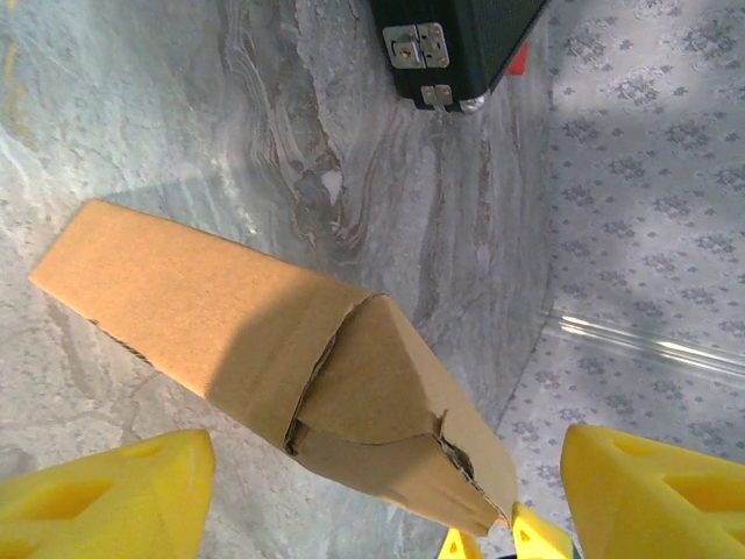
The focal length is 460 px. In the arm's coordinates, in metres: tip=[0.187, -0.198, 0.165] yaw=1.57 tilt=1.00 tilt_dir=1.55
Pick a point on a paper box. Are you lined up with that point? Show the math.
Paper box: pixel (309, 358)
Where the gripper would land if lowered vertically: (384, 452)
Gap right in the picture ≈ 0.001 m
Gap up in the picture ≈ 0.014 m
Picture right, in the arm's axes = (cos(yaw), sin(yaw)) = (cos(1.57), sin(1.57)) = (0.001, 1.000)
Picture up, in the arm's axes = (-sin(yaw), cos(yaw)) = (-1.000, 0.001)
Move = gap right × picture right + gap up × picture up = 0.001 × (0.001, 1.000) + 0.014 × (-1.000, 0.001) = (-0.014, 0.001) m
New position = tip + move = (0.187, -0.198) + (-0.014, 0.001) = (0.173, -0.197) m
Distance to move = √((-0.014)² + 0.001²) = 0.014 m
Lined up (within 0.02 m)? 0.014 < 0.02, so yes
